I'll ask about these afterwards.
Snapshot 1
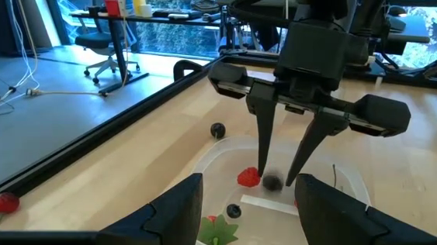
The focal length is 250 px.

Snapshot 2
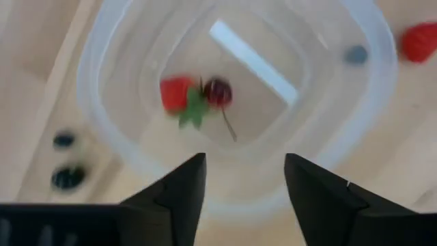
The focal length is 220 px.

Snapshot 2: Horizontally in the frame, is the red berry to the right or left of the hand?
right

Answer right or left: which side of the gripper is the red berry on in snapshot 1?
left

